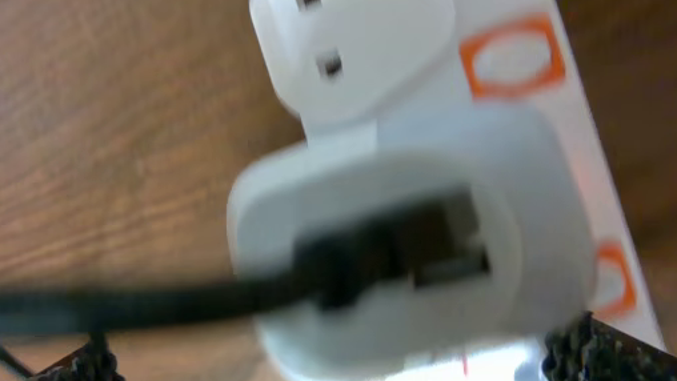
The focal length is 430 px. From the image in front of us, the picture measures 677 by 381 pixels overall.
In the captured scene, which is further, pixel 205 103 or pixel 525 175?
pixel 205 103

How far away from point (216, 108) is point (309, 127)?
0.053 metres

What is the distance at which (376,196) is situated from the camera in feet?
0.247

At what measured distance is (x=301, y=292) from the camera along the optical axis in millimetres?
81

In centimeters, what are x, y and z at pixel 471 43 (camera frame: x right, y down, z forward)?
(3.0, -3.3, 10.1)

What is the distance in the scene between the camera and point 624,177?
11.6cm

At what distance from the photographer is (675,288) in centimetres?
11.4

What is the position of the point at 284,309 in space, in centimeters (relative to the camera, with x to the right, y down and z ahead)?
(-1.1, 2.3, 8.4)

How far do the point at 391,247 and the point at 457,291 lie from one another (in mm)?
13

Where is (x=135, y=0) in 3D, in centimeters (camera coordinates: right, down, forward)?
(-7.4, -6.9, 15.6)

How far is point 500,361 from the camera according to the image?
104mm

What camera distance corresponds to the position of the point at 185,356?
16.3 centimetres

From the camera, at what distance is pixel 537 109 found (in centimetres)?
10.1

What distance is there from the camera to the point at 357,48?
10.6cm

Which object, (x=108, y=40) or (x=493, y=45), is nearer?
(x=493, y=45)

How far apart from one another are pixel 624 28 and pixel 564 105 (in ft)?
0.107

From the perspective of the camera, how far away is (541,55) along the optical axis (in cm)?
10.1

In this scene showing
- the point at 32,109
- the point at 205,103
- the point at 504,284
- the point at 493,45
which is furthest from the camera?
the point at 32,109

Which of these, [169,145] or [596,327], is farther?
[169,145]

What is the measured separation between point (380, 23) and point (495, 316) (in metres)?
0.070

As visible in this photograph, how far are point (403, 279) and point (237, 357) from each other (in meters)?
0.104

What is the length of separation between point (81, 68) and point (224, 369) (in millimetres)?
130

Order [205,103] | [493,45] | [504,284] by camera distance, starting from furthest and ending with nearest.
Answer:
[205,103]
[493,45]
[504,284]
